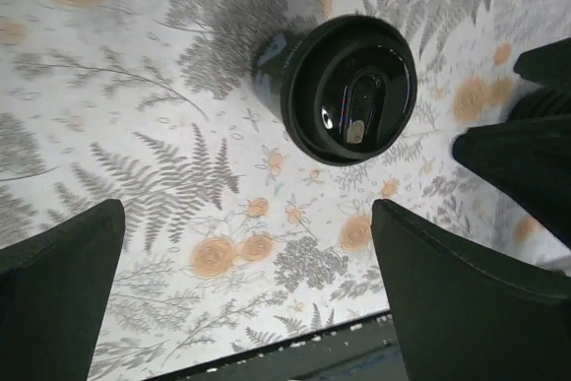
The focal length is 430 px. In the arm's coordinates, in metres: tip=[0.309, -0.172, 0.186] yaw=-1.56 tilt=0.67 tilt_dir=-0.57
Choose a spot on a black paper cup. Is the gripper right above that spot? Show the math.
Black paper cup: at (333, 71)
Where the gripper would land: (155, 102)
Offset right in the picture: about 0.076 m
Offset up in the picture: about 0.032 m
Picture right, in the arm's axes = (cos(yaw), sin(yaw)) = (cos(-1.56), sin(-1.56)) = (0.011, -1.000)
Picture up, in the arm's axes = (-sin(yaw), cos(yaw)) = (1.000, 0.011)
Move = offset right * picture right + offset up * picture up = 0.076 * (0.011, -1.000) + 0.032 * (1.000, 0.011) = (0.033, -0.076) m
Goal = tip + move = (0.309, -0.172) + (0.033, -0.076) = (0.342, -0.248) m
Length of the move = sqrt(0.033^2 + (-0.076)^2) = 0.083 m
Lined up (within 0.02 m)? 0.083 >= 0.02, so no
